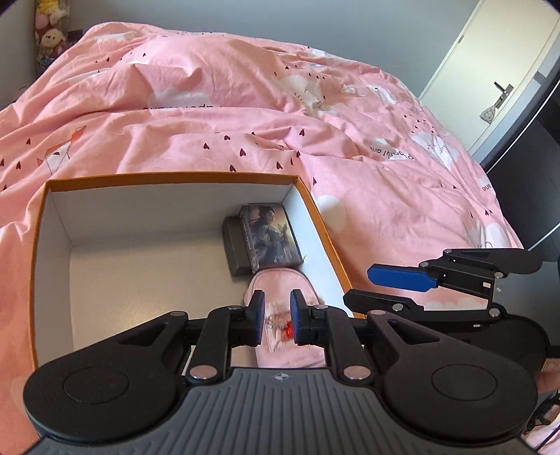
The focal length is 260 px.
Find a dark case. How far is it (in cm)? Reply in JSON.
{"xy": [235, 248], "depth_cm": 31.9}
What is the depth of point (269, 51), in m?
0.60
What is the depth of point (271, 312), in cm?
26.4
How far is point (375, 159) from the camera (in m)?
0.59
